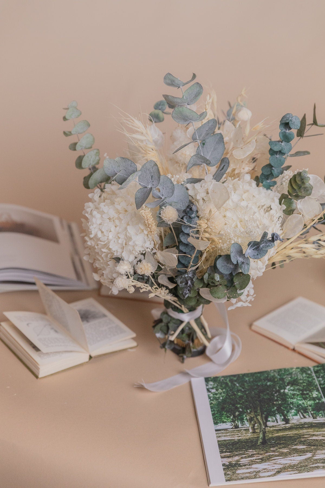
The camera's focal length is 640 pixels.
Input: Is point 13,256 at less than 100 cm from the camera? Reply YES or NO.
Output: NO
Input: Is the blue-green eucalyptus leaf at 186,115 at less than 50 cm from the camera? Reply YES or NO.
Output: NO
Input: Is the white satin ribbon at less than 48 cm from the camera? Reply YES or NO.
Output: NO
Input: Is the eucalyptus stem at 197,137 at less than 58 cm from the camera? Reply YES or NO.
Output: NO
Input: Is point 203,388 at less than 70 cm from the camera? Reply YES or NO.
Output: NO
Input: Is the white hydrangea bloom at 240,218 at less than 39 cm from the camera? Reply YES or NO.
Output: NO
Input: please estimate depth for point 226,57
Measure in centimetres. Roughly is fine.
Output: 152 cm
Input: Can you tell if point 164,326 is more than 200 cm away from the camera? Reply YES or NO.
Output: NO
